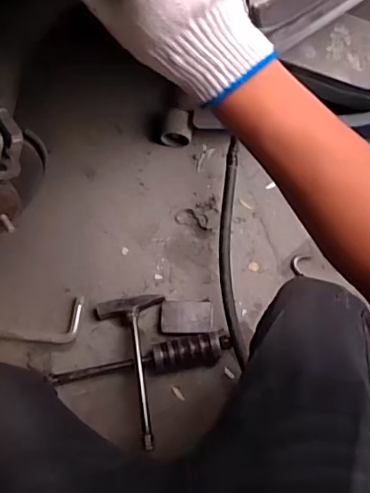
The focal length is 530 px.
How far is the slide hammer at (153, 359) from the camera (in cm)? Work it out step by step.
Edges: (48, 375), (230, 345)
Real span parallel to the image plane: about 32.3 cm
Apparent span = sqrt((230 - 48)^2 + (375 - 345)^2) = 184 px
Depth = focal length * real span / apparent span = 530 * 32.3 / 184 = 93.0 cm
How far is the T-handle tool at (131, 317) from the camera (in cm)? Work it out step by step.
Edges: (158, 294), (146, 451)
Real span parallel to the image plane: about 27.4 cm
Apparent span = sqrt((158 - 146)^2 + (451 - 294)^2) = 157 px
Depth = focal length * real span / apparent span = 530 * 27.4 / 157 = 92.5 cm
